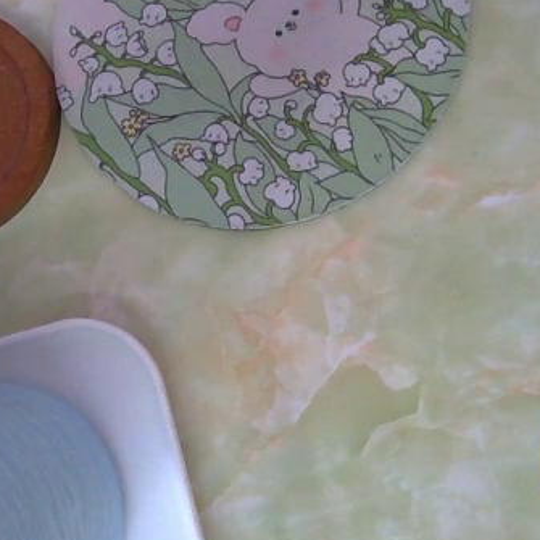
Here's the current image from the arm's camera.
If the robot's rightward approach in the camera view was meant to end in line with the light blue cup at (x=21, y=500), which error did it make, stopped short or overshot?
Overshot
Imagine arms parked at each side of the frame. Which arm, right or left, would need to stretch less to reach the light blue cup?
Left
